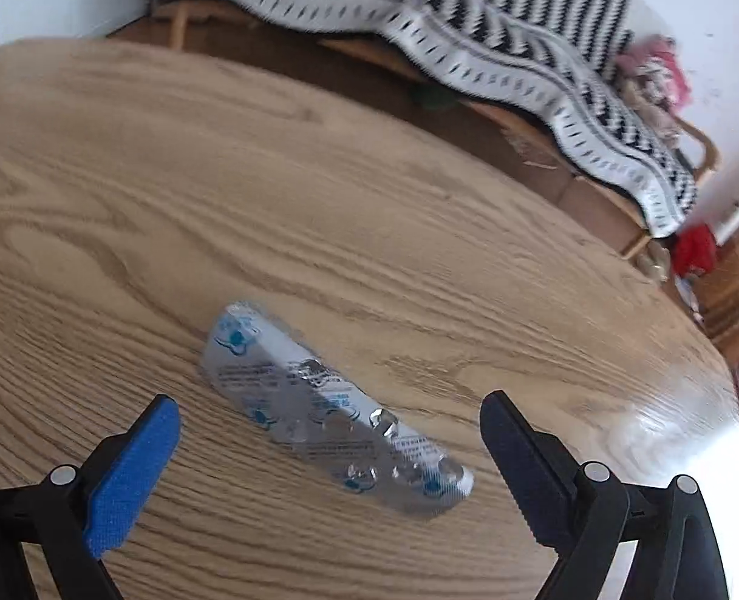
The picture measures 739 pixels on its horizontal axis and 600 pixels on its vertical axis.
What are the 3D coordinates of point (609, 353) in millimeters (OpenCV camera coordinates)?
(190, 43, 248)

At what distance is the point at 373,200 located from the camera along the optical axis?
225 millimetres

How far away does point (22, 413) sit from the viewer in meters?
0.10

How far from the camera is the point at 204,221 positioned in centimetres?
17.4

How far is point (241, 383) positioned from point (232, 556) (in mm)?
69

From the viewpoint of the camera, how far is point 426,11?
635mm

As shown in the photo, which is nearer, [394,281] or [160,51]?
[394,281]

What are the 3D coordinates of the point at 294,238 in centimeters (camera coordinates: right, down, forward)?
(-3.8, -3.2, 18.9)

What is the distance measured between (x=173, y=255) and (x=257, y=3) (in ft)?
2.78

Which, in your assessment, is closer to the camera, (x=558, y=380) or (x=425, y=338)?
(x=425, y=338)

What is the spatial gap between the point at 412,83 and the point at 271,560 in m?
1.51

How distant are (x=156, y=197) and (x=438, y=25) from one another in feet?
2.57

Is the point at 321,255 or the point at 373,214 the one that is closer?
the point at 321,255

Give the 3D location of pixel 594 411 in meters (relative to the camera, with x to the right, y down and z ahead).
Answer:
(0.155, 0.075, 0.213)

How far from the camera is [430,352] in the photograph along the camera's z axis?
0.19 m

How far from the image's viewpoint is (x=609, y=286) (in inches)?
11.54

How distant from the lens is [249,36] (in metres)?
1.15

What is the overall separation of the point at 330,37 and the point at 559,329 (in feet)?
2.66

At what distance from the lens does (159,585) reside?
9.1cm

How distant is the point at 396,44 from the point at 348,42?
0.11 meters

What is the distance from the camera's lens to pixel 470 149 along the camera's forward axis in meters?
1.22

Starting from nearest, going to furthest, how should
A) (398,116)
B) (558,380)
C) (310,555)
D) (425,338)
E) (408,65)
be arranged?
(310,555)
(425,338)
(558,380)
(408,65)
(398,116)

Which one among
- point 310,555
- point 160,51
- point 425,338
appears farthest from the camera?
point 160,51
